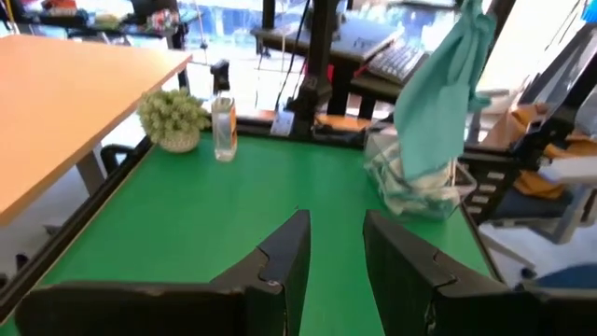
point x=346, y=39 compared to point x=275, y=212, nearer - Point x=275, y=212
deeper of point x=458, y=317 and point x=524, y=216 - Point x=524, y=216
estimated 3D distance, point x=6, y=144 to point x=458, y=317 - 91.0 cm
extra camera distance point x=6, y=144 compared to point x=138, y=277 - 19.7 cm
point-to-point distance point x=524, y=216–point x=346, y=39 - 93.2 cm
